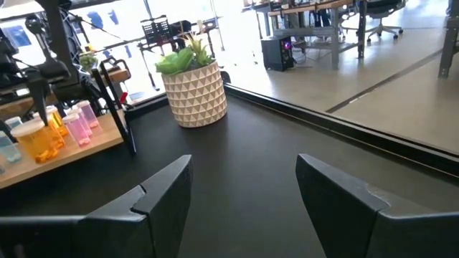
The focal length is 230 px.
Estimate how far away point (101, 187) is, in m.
0.398
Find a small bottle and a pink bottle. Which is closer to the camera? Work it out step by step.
Small bottle: at (83, 104), depth ≈ 50.9 cm
Pink bottle: at (70, 120), depth ≈ 44.1 cm
Compare the depths: 44.1 < 50.9
Closer to the camera: pink bottle
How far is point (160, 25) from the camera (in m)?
3.406
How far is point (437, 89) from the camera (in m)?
1.953
